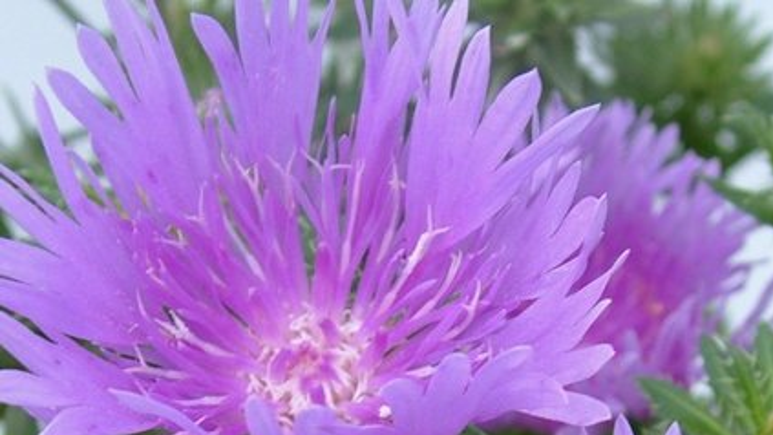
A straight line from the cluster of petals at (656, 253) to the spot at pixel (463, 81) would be 9.1 cm long.
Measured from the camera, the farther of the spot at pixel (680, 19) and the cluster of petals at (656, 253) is the spot at pixel (680, 19).
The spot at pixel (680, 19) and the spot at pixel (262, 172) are 17.2 cm apart.
